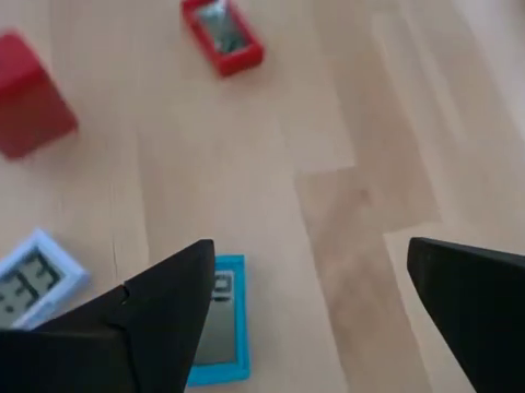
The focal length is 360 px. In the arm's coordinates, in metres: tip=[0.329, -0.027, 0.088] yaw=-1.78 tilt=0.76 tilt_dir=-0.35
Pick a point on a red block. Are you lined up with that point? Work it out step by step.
Red block: pixel (6, 93)
Going straight down, the gripper lands at: (275, 295)
Offset right in the picture: about -0.137 m
Offset up in the picture: about 0.083 m
Picture right, in the arm's axes = (cos(yaw), sin(yaw)) = (cos(-1.78), sin(-1.78)) = (-0.208, -0.978)
Picture up, in the arm's axes = (-sin(yaw), cos(yaw)) = (0.978, -0.208)
Move = offset right * picture right + offset up * picture up = -0.137 * (-0.208, -0.978) + 0.083 * (0.978, -0.208) = (0.110, 0.117) m
Target = tip + move = (0.329, -0.027) + (0.110, 0.117) = (0.439, 0.090) m
Distance to move = sqrt(0.110^2 + 0.117^2) = 0.161 m
Lined up (within 0.02 m)? 0.161 >= 0.02, so no
